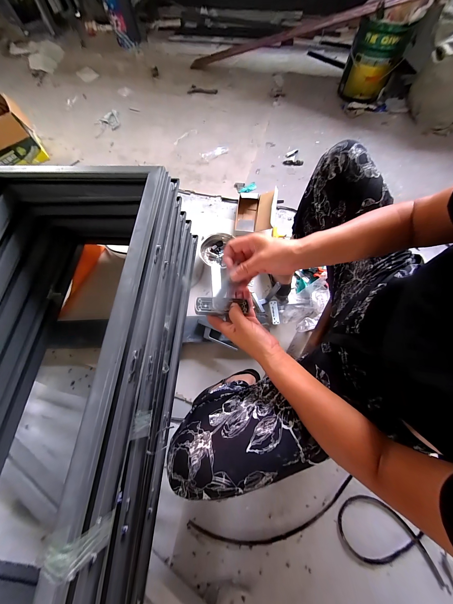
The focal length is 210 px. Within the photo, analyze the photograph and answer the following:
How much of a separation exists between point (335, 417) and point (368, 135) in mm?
1584

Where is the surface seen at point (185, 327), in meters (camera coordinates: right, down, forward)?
(-0.156, 0.097, 0.809)

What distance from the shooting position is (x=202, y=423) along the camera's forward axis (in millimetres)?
319

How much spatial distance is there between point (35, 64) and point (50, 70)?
0.09 metres

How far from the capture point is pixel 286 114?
1.36m

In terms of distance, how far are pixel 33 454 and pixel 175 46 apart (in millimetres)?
2953

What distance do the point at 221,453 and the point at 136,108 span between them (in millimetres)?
2017

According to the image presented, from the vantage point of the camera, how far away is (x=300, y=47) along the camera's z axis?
164.7 centimetres

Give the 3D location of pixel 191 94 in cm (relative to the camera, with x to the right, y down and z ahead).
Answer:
(-24.3, -145.8, 148.1)

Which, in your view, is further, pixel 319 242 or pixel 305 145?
pixel 305 145

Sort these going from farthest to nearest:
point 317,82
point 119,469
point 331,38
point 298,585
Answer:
point 331,38 > point 317,82 > point 298,585 > point 119,469

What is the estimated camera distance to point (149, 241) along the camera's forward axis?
1.742 ft

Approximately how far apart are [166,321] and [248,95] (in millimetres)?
1684

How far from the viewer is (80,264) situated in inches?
38.14

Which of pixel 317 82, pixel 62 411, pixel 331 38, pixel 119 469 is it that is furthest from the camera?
pixel 331 38

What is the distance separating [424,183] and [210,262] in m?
1.18

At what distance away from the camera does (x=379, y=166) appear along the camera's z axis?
1.13m

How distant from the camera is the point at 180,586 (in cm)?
58.1

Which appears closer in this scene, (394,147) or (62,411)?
(62,411)

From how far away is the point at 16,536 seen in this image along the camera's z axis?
0.61 meters

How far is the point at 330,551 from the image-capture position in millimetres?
651

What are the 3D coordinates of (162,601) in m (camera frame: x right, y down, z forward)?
(-0.164, 0.774, 0.544)

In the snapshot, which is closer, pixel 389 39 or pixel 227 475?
pixel 227 475
